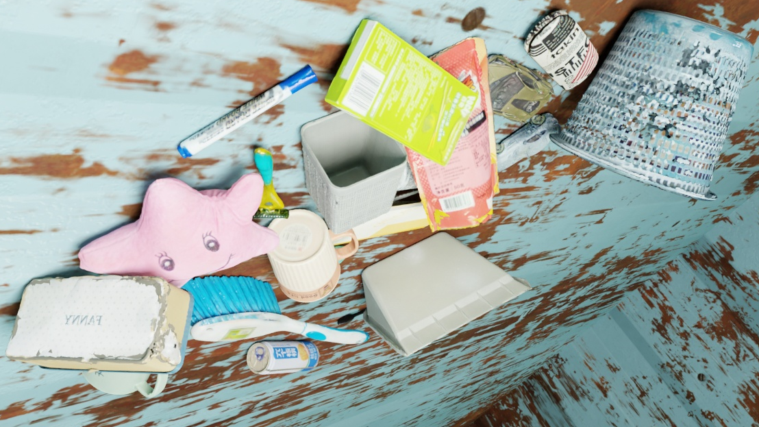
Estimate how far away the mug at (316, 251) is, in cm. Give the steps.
Edge pixels: (308, 210), (308, 302)
True size ≈ 11.7 cm
Apparent size = 302 - 210 = 92 px
Focal length ≈ 630 px
Distance = focal length · true size / apparent size = 630 · 11.7 / 92 = 80.1 cm
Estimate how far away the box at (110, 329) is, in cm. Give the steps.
Edge pixels: (15, 318), (190, 327)
True size ≈ 17.2 cm
Apparent size = √((190 - 15)² + (327 - 318)²) = 175 px
Distance = focal length · true size / apparent size = 630 · 17.2 / 175 = 61.9 cm
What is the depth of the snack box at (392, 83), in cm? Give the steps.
Edge pixels: (344, 56), (466, 124)
True size ≈ 13.8 cm
Apparent size = √((466 - 344)² + (124 - 56)²) = 140 px
Distance = focal length · true size / apparent size = 630 · 13.8 / 140 = 62.1 cm
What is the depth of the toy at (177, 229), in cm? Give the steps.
Edge pixels: (79, 262), (262, 194)
True size ≈ 19.7 cm
Apparent size = √((262 - 79)² + (262 - 194)²) = 195 px
Distance = focal length · true size / apparent size = 630 · 19.7 / 195 = 63.6 cm
